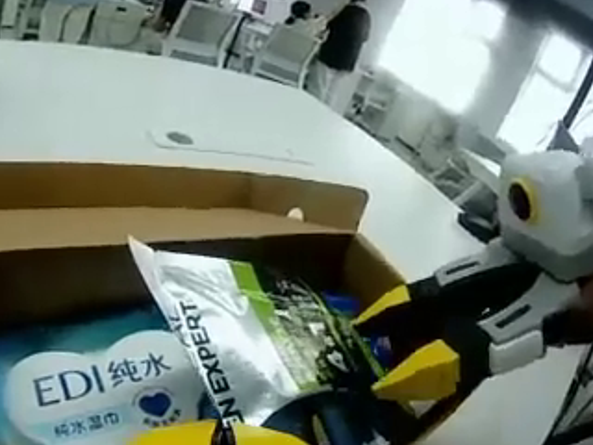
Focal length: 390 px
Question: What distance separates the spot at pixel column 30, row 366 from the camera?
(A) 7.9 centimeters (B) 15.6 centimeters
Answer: B

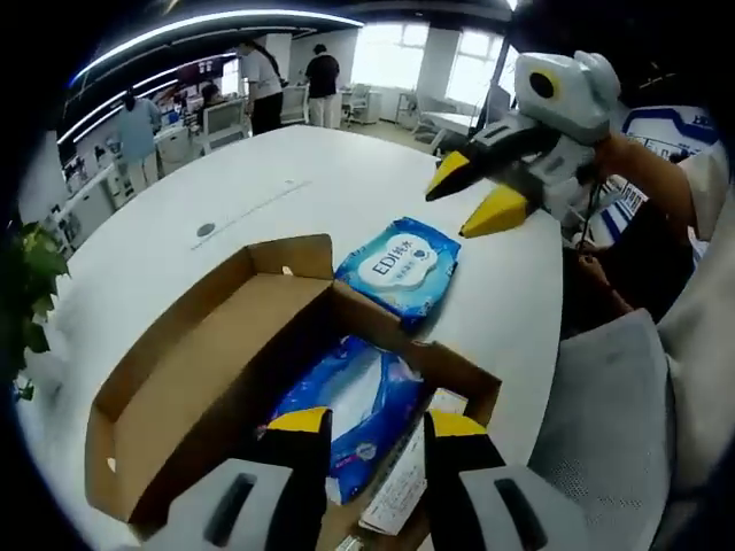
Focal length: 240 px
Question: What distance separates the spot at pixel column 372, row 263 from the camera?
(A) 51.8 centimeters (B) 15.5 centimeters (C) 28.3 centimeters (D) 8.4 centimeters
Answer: C

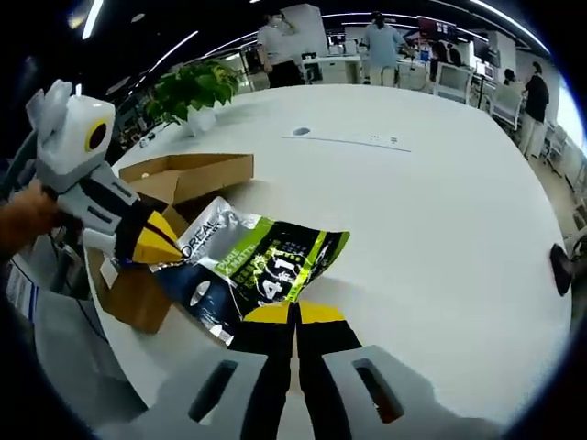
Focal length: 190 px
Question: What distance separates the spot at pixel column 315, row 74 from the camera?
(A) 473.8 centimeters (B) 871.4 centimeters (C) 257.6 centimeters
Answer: C

